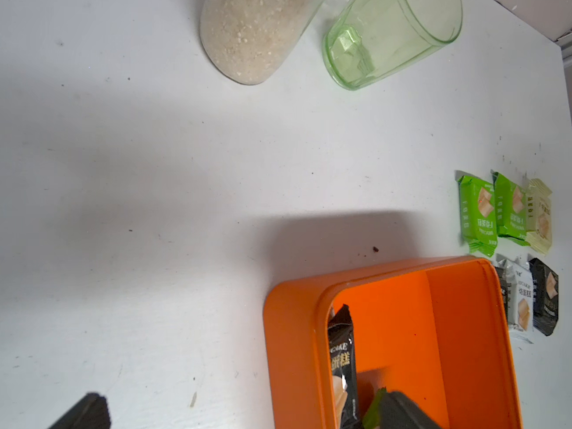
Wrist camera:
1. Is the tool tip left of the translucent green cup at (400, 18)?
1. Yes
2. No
1.
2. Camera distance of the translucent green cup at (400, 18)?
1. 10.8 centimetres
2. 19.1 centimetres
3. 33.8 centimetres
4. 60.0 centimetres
2.
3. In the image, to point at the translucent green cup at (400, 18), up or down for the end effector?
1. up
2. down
1.
